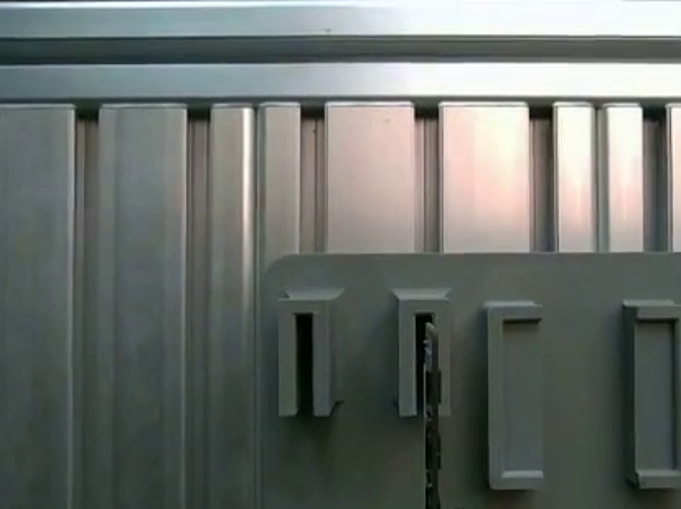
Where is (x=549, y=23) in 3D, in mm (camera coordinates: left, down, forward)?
(-73, -80, 224)

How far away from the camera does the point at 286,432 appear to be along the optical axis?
220 mm

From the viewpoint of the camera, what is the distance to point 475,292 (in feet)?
0.707

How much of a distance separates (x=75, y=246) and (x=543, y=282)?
0.528ft

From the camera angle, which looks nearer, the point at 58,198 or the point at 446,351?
the point at 446,351

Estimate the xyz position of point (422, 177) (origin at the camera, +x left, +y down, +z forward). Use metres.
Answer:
(-0.029, -0.027, 0.228)

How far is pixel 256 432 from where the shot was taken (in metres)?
0.224

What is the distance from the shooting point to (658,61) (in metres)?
0.224

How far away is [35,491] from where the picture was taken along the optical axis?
22.9 centimetres

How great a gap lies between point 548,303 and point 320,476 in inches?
3.77

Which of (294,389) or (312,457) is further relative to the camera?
(312,457)

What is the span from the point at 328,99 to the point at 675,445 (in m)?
0.162

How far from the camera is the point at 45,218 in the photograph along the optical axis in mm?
233

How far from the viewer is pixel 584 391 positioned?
0.696ft

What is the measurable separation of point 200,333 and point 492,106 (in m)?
0.128

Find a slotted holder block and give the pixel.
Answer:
(421, 313)

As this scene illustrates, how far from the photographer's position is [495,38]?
0.740 feet
